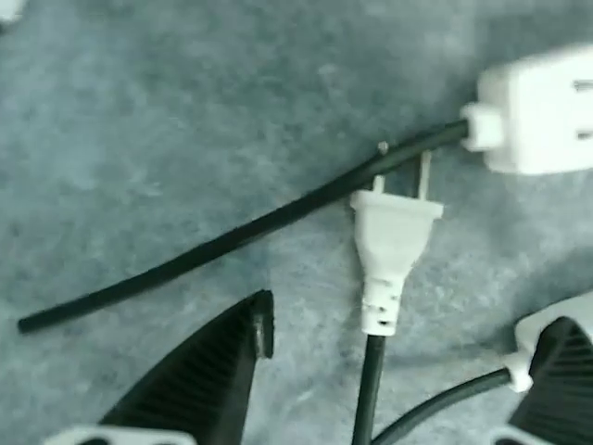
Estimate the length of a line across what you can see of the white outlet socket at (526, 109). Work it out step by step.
Actual span: about 2.9 cm
Edges: (526, 57), (526, 174)
Span in the image = 174 - 57 = 117 px
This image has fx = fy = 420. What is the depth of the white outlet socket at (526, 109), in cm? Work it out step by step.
Distance = focal length * actual span / span in the image = 420 * 2.9 / 117 = 10.4 cm
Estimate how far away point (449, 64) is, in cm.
11.8
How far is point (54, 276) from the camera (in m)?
0.116
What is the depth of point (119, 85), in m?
0.108
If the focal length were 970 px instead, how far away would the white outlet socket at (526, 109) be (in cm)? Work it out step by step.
Distance = focal length * actual span / span in the image = 970 * 2.9 / 117 = 24.0 cm
